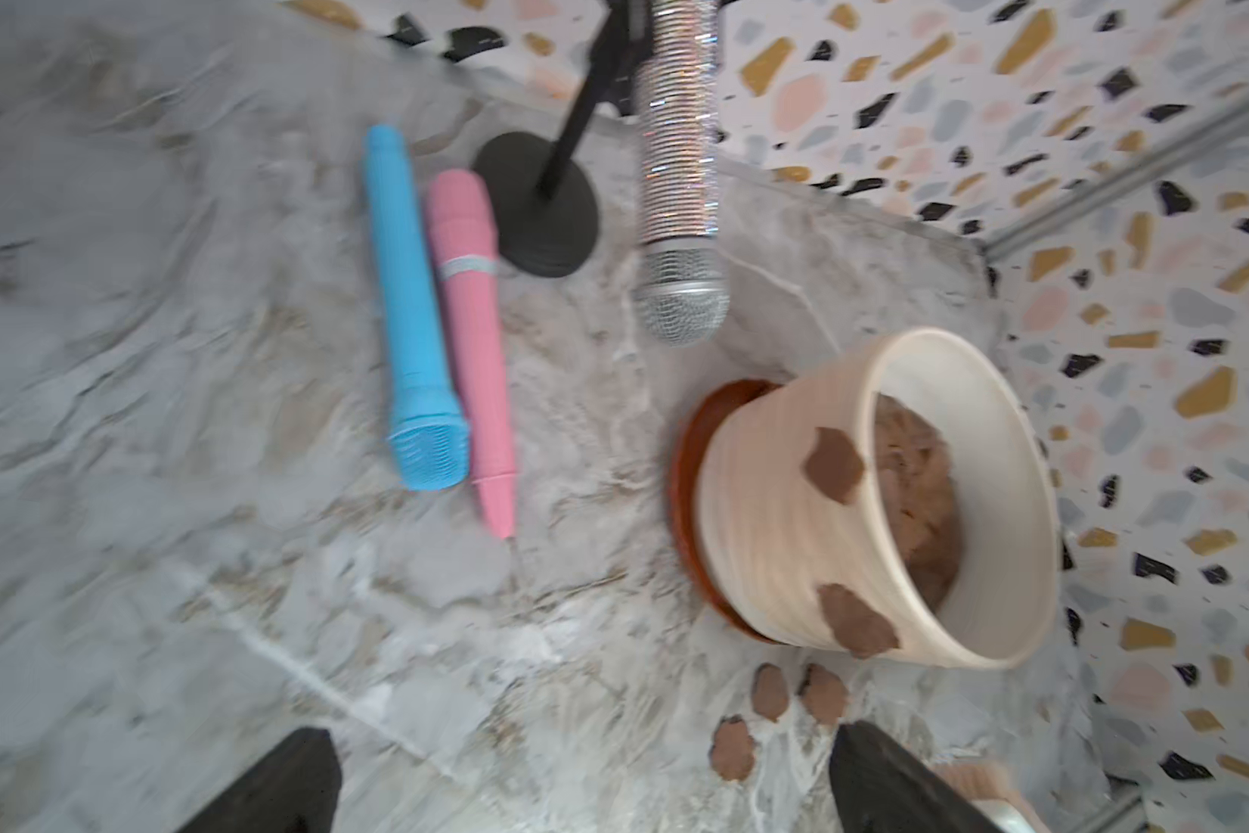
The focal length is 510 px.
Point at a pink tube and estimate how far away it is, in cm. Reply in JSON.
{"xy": [457, 203], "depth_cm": 34.0}
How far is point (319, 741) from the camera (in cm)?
8.9
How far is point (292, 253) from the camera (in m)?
0.33
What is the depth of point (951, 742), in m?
0.51
